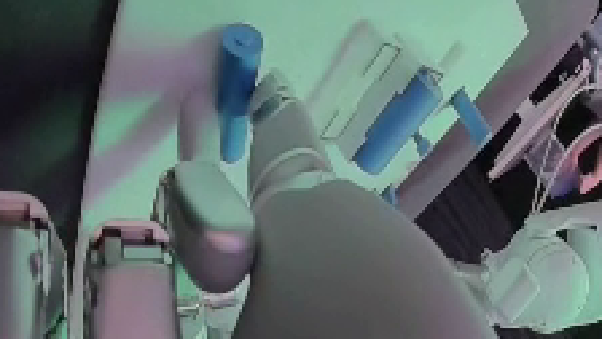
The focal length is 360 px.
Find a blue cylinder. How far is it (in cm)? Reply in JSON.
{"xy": [396, 127], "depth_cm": 19.0}
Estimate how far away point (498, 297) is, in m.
0.34
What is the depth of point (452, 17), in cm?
19.2
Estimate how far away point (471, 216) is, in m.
2.02
